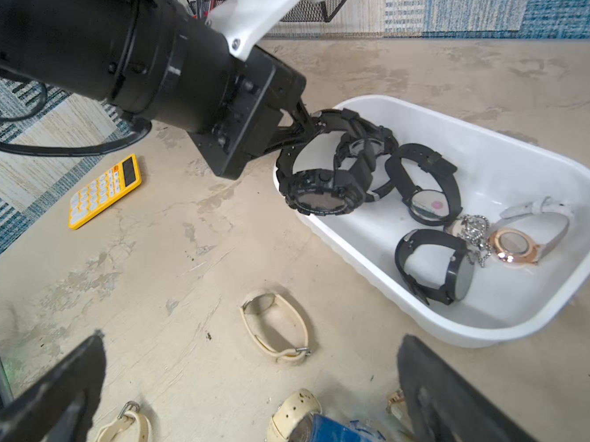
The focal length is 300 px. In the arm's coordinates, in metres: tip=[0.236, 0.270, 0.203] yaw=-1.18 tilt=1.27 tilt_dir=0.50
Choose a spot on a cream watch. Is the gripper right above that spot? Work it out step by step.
Cream watch: at (291, 421)
Where the gripper would land: (323, 428)
Offset right in the image ≈ -0.023 m
Offset up in the image ≈ 0.007 m
Image right, in the arm's axes = (cos(yaw), sin(yaw)) = (cos(-1.18), sin(-1.18)) = (0.381, -0.925)
Image up, in the arm's axes = (-sin(yaw), cos(yaw)) = (0.925, 0.381)
Move = offset right × image right + offset up × image up = -0.023 × (0.381, -0.925) + 0.007 × (0.925, 0.381) = (-0.002, 0.024) m
Goal = tip + move = (0.236, 0.270) + (-0.002, 0.024) = (0.234, 0.294) m
Distance to move = √((-0.002)² + 0.024²) = 0.024 m
Lined up (within 0.02 m)? 0.024 ≥ 0.02, so no
